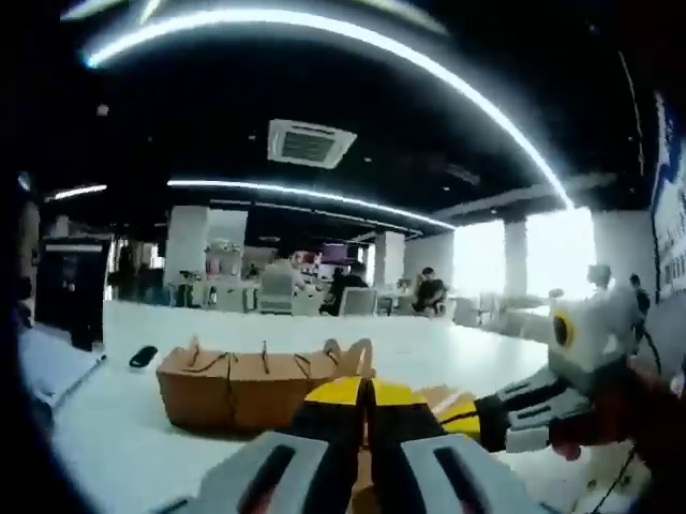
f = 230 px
[request] Which is closer to where the photo was taken from, point (401, 137) or point (399, 397)?
[reply] Point (399, 397) is closest.
[request] How far off is point (316, 181) from whoever took this picture?
[reply] Roughly 11.8ft from the viewpoint.
[request] Which is farther out, point (441, 125) or point (438, 187)?
[reply] I think point (438, 187).
[request] Which lies at a shorter distance from the camera: point (352, 124) or point (418, 361)?
[reply] Point (418, 361) sits closer.
